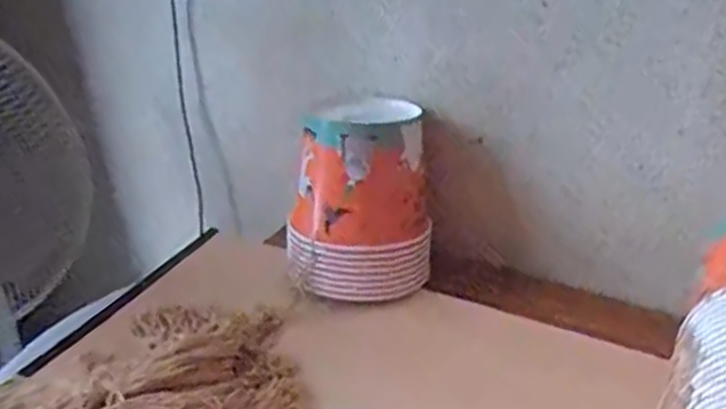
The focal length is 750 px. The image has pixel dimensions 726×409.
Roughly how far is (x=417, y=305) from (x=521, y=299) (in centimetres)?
11.2

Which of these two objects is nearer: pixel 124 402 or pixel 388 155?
pixel 124 402

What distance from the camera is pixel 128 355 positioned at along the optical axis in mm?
805

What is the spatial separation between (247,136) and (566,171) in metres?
0.477

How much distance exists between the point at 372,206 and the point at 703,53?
35.4 cm

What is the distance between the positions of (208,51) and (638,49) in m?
0.594

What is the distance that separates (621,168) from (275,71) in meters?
0.530

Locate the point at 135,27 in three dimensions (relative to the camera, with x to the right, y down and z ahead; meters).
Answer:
(-0.305, -0.236, 1.006)

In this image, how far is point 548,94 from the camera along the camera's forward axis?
0.804m

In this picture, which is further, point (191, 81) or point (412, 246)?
point (191, 81)

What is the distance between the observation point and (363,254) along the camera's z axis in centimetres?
79.9

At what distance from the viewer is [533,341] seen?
763mm

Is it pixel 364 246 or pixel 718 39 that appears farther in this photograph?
pixel 364 246

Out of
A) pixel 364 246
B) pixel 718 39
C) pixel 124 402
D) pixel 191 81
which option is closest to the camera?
pixel 124 402

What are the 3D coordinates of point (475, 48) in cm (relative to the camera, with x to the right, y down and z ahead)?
(12.4, -17.1, 82.6)

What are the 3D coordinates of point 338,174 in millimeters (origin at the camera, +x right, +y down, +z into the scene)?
(-26, -32, 786)

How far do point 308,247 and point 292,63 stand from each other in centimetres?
38.8

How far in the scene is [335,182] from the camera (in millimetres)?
790

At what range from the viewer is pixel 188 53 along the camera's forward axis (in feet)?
3.472

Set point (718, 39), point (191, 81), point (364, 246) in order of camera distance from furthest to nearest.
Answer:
point (191, 81)
point (364, 246)
point (718, 39)

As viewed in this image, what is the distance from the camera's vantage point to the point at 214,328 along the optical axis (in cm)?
76.8

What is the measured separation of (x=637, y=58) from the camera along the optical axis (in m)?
0.751

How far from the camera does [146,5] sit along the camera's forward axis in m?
1.021
